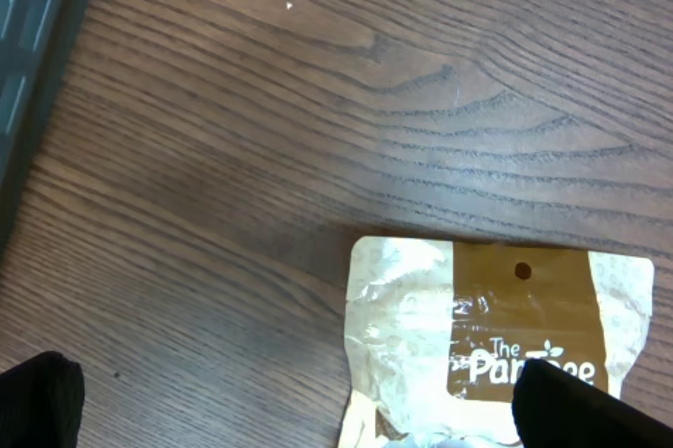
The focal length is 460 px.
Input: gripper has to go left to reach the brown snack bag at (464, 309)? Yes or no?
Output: no
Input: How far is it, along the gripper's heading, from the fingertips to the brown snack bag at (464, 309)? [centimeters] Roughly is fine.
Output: 8 centimetres
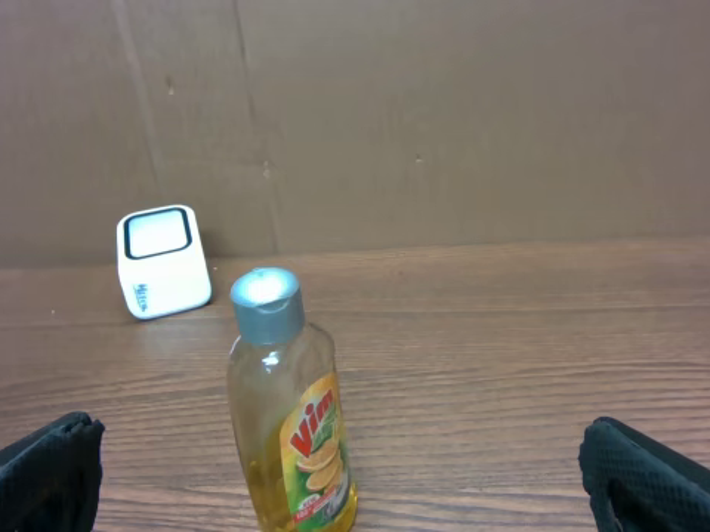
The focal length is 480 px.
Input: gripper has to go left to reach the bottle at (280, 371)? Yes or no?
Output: yes
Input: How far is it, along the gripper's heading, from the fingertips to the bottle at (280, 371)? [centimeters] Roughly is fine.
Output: 10 centimetres
